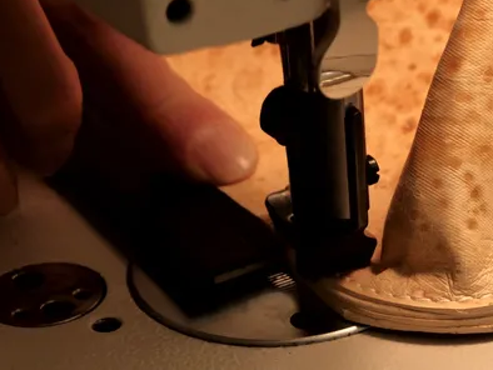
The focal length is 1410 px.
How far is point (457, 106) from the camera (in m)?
0.294
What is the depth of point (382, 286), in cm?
29.9
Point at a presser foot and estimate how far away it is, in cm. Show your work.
Location: (319, 241)
Endpoints: (267, 209), (365, 266)
Apparent size = √((365 − 267)² + (266 − 209)²) = 113 px
True size ≈ 2.4 cm
Depth = focal length × true size / apparent size = 1410 × 2.4 / 113 = 29.9 cm
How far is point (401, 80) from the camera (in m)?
0.383
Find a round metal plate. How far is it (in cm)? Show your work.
Location: (244, 315)
Endpoints: (137, 303), (362, 330)
Apparent size = √((362 − 137)² + (330 − 303)²) = 227 px
True size ≈ 4.9 cm
Depth = focal length × true size / apparent size = 1410 × 4.9 / 227 = 30.4 cm
